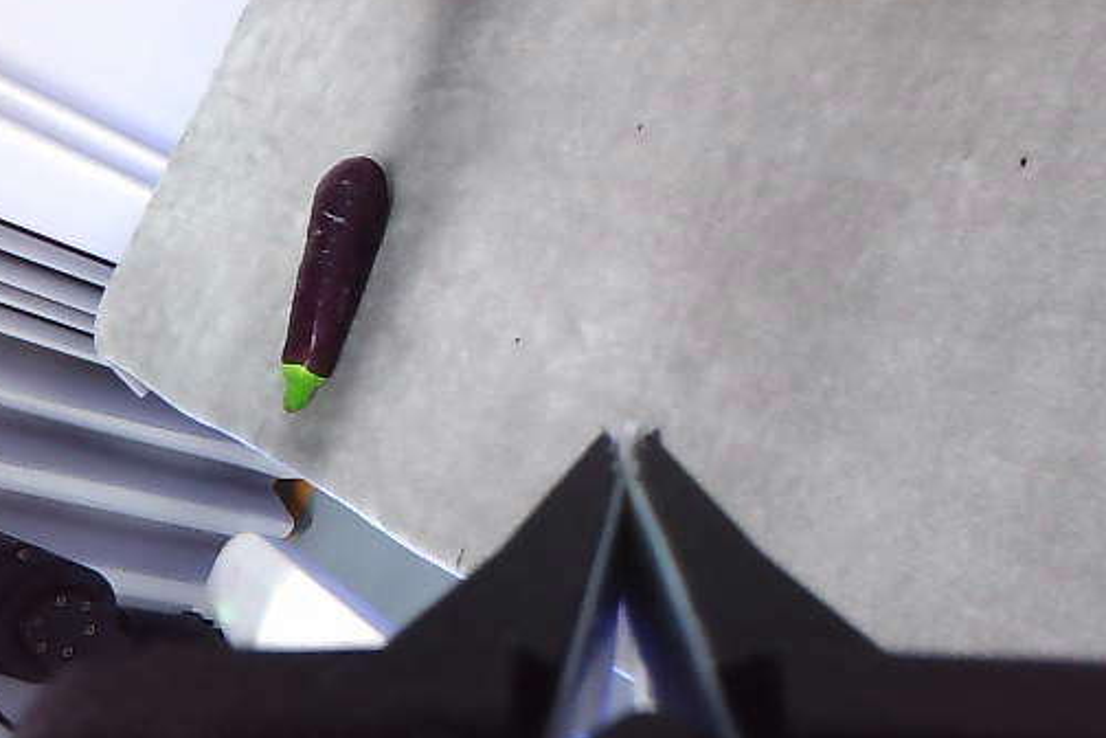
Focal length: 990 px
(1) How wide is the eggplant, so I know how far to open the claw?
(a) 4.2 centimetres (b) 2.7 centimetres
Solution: a
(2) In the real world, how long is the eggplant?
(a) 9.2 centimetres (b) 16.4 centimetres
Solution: b
